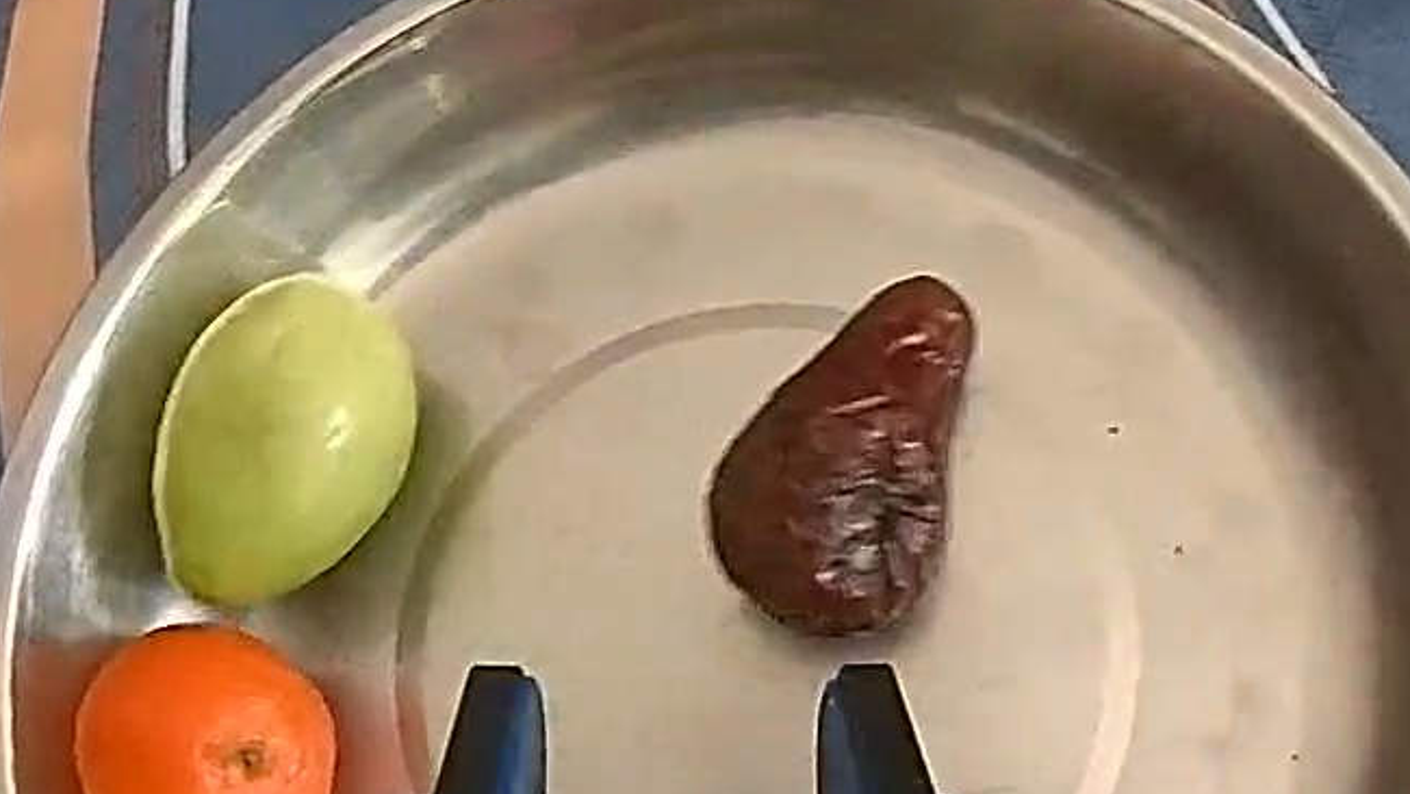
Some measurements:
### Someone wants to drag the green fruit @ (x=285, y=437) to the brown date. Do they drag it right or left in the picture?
right

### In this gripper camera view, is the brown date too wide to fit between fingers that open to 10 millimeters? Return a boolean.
true

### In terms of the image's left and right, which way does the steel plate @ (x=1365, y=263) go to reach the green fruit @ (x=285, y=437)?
left

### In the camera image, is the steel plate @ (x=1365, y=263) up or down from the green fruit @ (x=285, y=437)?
up

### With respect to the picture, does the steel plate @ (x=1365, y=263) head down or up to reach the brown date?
down

